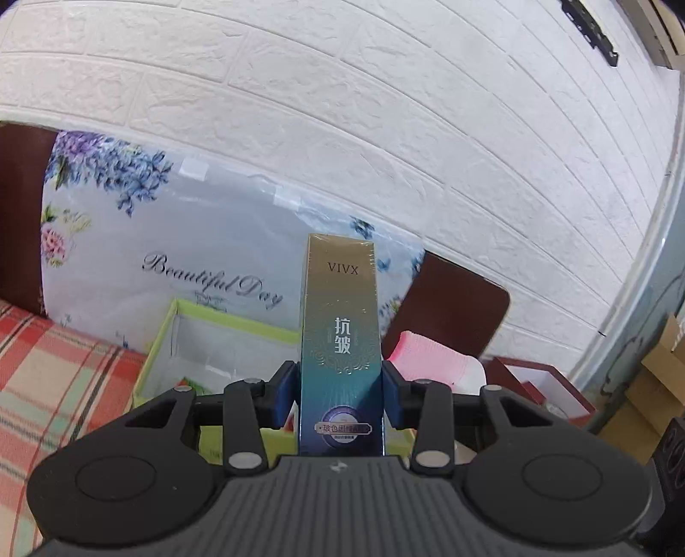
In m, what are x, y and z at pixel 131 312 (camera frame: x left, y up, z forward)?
(0.260, -0.029, 0.338)

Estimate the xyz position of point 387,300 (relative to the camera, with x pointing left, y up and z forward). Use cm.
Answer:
(-6.4, -1.4, 41.3)

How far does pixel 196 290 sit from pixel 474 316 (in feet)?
1.319

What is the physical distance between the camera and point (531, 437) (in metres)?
0.061

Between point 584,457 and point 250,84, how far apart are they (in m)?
0.377

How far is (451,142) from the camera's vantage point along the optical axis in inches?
14.07

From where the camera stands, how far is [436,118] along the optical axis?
0.338 metres

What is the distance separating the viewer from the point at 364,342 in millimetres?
137

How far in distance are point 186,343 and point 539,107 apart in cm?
60.9

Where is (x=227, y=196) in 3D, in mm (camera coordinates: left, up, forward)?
(116, 98, 308)

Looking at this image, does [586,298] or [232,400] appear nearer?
[232,400]

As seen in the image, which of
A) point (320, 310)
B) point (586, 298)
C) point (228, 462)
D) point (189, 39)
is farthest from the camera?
point (586, 298)

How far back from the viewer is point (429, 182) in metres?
0.377

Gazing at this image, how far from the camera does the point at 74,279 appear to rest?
29.4 centimetres

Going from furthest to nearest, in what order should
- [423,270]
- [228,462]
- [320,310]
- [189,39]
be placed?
[423,270] > [189,39] > [320,310] > [228,462]

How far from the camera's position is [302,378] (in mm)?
125

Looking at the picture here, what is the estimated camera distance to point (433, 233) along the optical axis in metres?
0.412

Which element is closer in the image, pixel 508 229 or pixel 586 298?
pixel 508 229

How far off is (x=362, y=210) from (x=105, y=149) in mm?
311

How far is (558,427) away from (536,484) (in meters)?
0.024

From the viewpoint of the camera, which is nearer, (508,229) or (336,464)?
(336,464)

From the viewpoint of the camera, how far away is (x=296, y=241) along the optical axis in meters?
0.349

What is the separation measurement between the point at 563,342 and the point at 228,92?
830 millimetres
